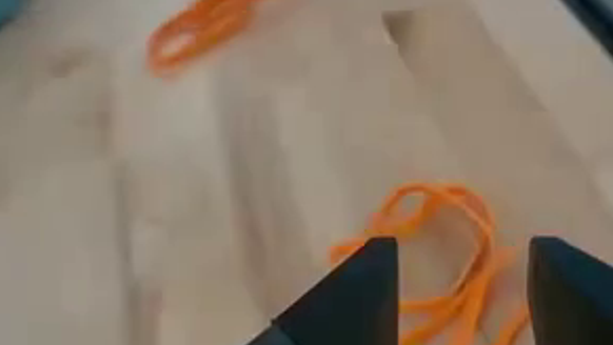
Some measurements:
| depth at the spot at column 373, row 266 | 9.2 centimetres. |
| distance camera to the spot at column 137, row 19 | 39.0 centimetres. |
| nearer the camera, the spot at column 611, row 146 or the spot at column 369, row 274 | The spot at column 369, row 274. |
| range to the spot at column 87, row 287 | 27.5 centimetres. |
